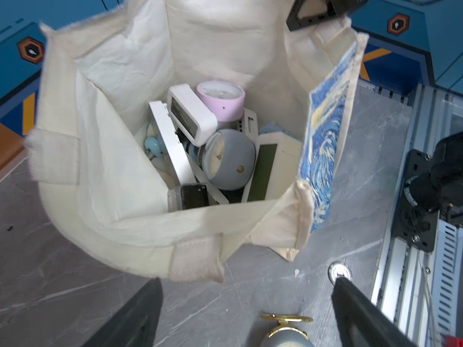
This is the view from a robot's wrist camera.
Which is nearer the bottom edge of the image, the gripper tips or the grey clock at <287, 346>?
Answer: the grey clock at <287, 346>
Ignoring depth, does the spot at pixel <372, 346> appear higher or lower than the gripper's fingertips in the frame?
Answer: lower
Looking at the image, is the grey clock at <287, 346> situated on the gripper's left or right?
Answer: right
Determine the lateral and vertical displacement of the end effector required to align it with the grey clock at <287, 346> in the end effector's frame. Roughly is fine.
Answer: right 2 in, down 9 in
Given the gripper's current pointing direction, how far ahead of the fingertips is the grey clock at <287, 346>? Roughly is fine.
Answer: 4 in
